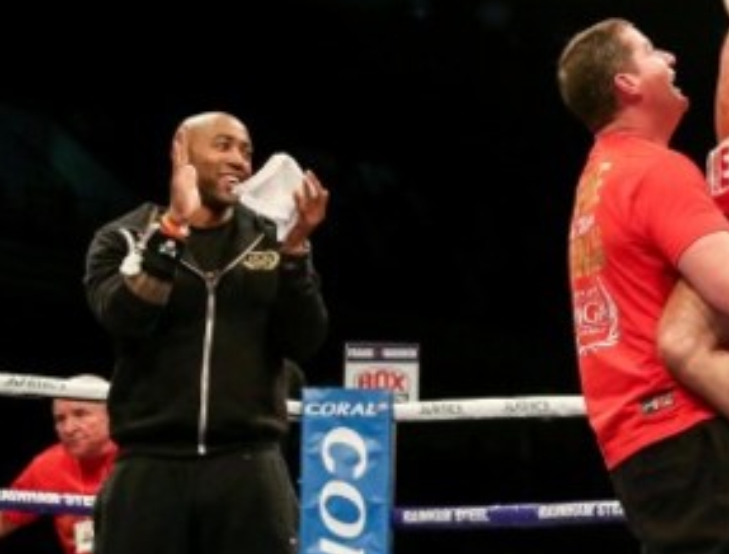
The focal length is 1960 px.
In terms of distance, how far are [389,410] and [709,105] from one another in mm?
9336

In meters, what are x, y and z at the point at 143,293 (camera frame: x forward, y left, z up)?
(3.26, 0.36, -0.03)

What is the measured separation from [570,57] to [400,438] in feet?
35.3

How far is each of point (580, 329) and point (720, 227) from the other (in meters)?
0.29

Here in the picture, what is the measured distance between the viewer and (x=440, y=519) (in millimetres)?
4354

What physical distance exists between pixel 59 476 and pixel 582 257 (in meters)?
2.43

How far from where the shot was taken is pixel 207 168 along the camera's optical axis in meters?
3.41

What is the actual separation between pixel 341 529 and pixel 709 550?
5.89ft

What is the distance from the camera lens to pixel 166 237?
3.27 m

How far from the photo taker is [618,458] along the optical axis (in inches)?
108

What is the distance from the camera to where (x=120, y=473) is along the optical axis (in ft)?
11.1

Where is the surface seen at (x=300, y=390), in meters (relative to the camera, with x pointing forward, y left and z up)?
(4.33, 0.14, -0.25)

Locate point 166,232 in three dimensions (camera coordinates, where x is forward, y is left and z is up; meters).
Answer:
(3.28, 0.33, 0.07)

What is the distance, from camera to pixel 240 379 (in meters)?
3.38

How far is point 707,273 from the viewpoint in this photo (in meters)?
2.63

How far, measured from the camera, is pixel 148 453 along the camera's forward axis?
132 inches

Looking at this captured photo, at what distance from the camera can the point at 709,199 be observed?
271 cm
